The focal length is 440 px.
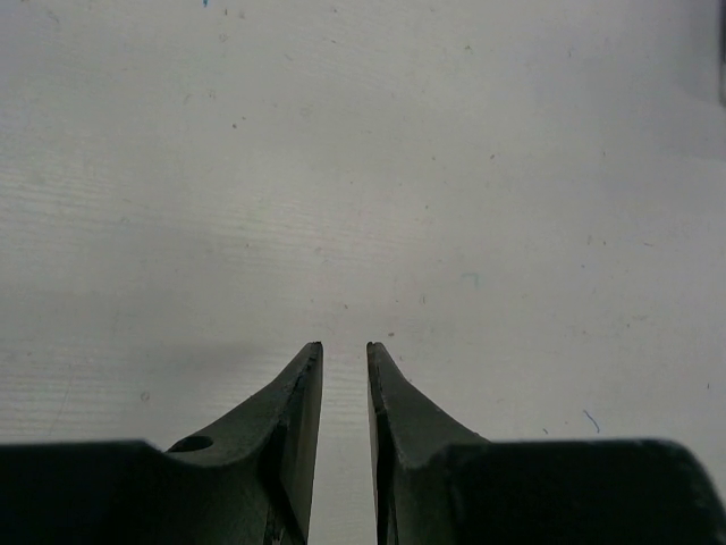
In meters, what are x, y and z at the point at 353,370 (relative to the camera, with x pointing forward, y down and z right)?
(0.256, 0.055, -0.010)

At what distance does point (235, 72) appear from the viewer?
22.9 centimetres

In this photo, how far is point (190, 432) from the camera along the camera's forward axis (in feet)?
0.735

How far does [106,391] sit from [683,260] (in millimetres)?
419

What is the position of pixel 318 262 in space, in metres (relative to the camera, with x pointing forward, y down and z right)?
(0.247, -0.007, -0.029)

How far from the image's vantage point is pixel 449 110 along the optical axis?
27.7 cm

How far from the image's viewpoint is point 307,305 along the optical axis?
0.246 metres

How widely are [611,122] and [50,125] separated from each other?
1.164ft

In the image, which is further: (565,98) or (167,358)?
(565,98)

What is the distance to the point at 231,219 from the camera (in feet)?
0.754

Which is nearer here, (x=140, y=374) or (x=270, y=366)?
(x=140, y=374)

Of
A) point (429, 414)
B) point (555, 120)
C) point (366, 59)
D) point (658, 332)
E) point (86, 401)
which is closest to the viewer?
point (429, 414)

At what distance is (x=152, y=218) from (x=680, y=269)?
389 mm

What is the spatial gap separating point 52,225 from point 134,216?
0.112ft

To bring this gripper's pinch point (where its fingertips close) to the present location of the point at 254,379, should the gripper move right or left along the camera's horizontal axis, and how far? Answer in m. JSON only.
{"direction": "left", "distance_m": 0.054}

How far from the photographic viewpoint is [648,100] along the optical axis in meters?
0.342

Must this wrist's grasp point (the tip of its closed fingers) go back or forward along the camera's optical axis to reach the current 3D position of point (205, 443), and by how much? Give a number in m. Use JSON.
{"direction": "back", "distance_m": 0.077}

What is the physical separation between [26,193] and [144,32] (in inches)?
3.72

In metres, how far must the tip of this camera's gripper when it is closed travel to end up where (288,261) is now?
0.105

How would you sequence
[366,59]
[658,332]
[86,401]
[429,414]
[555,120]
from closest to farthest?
[429,414] → [86,401] → [366,59] → [555,120] → [658,332]

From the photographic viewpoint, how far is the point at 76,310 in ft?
0.672

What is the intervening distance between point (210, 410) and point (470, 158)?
213 millimetres

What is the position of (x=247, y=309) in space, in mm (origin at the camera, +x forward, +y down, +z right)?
(234, 18, -65)

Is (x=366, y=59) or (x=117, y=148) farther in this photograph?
(x=366, y=59)

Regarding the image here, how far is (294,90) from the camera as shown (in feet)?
0.789

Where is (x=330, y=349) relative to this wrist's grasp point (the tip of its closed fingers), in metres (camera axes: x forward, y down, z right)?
(0.103, 0.017, -0.014)

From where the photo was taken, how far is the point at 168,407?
22.0 cm
